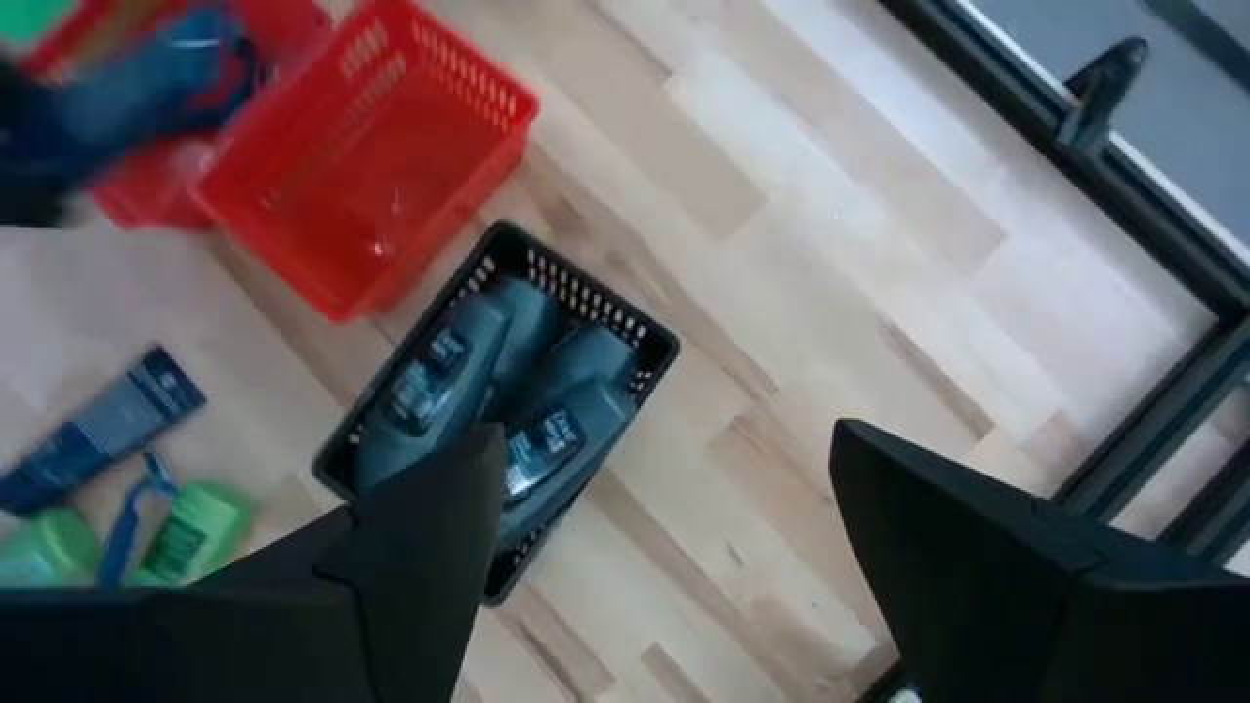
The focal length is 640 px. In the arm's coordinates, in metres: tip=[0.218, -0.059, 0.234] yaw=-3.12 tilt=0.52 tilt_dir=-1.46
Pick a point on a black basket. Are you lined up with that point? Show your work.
Black basket: at (510, 254)
Going straight down, the gripper lands at: (663, 453)
Offset right in the image ≈ -0.080 m
Offset up in the image ≈ 0.101 m
Image right, in the arm's axes = (cos(yaw), sin(yaw)) = (cos(-3.12), sin(-3.12)) = (-1.000, -0.022)
Image up, in the arm's axes = (-sin(yaw), cos(yaw)) = (0.022, -1.000)
Move = offset right × image right + offset up × image up = -0.080 × (-1.000, -0.022) + 0.101 × (0.022, -1.000) = (0.082, -0.099) m
New position = tip + move = (0.218, -0.059) + (0.082, -0.099) = (0.300, -0.158) m
Length of the move = √(0.082² + (-0.099)²) = 0.129 m
Lined up (within 0.02 m)? 0.129 ≥ 0.02, so no
